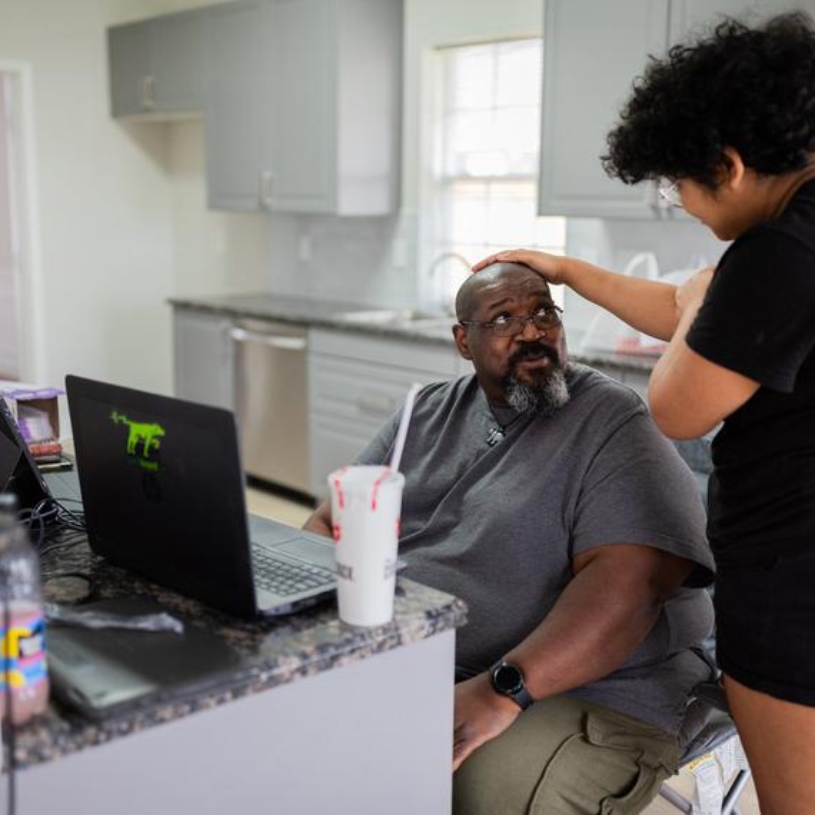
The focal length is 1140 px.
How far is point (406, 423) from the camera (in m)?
1.341
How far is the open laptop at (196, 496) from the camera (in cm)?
140.4
